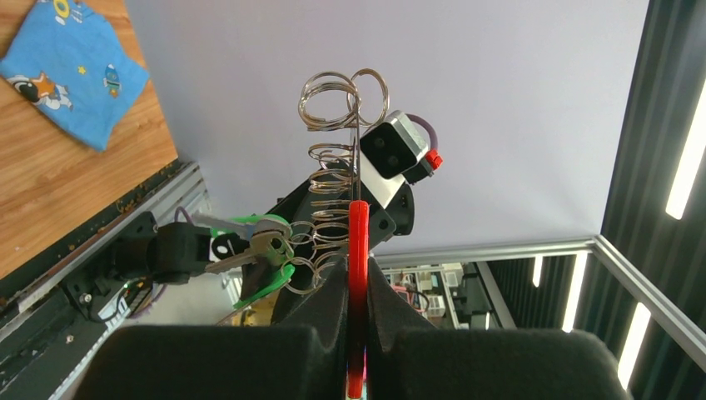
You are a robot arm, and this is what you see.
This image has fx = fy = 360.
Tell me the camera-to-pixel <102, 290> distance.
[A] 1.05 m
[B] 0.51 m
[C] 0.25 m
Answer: B
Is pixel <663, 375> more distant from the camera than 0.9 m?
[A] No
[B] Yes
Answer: B
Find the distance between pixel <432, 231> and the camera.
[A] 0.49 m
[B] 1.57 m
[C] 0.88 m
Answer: C
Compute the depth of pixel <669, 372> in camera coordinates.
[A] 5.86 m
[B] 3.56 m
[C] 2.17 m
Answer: C
